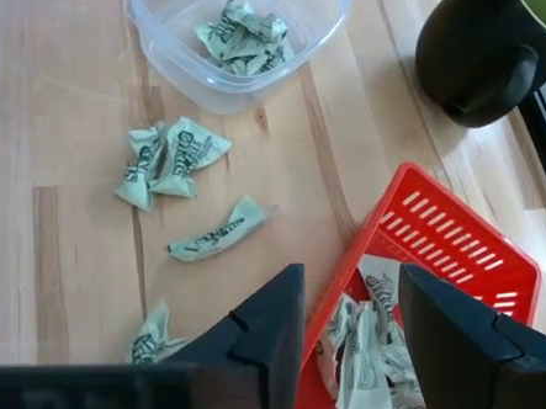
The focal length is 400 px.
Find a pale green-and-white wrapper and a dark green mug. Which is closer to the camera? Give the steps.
Pale green-and-white wrapper: pixel (192, 249), depth ≈ 20.9 cm
Dark green mug: pixel (499, 42), depth ≈ 27.2 cm
Compare the depths: 20.9 < 27.2
Closer to the camera: pale green-and-white wrapper
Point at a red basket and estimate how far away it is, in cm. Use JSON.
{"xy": [425, 230], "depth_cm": 25.9}
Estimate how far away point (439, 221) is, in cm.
24.9
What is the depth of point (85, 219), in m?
0.202
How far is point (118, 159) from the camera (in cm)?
21.9
